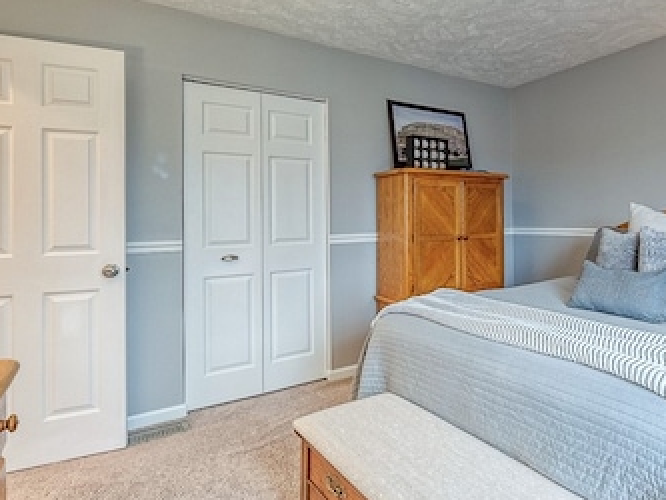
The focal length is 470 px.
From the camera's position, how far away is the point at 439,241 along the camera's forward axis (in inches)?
130

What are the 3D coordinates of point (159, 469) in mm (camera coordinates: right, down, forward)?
(-748, 992, 2495)

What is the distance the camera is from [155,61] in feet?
9.32

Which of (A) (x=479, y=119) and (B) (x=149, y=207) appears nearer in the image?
(B) (x=149, y=207)

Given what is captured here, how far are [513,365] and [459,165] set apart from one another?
2385mm

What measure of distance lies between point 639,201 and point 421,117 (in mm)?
1742

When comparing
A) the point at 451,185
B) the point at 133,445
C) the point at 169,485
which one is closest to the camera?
the point at 169,485

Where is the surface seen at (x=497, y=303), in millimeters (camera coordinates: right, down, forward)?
(751, 231, 2019)

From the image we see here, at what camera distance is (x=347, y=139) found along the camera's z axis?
3.38 metres

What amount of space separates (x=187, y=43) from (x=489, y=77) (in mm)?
2290

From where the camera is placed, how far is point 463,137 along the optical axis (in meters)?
3.78

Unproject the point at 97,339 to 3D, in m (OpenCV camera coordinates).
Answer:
(-1.11, 0.42, 2.69)

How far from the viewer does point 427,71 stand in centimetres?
359

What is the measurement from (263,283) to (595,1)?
2.64 meters

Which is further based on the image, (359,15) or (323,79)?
(323,79)

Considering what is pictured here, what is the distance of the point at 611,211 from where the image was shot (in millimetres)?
3115

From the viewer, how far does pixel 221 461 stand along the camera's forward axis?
2.50 m

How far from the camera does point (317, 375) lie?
3.46m

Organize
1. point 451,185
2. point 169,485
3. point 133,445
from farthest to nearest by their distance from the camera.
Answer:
point 451,185
point 133,445
point 169,485

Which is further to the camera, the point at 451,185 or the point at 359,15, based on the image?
the point at 451,185

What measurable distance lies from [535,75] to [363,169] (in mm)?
1673

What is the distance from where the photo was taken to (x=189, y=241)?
307 cm

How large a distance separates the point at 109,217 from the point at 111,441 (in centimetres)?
112
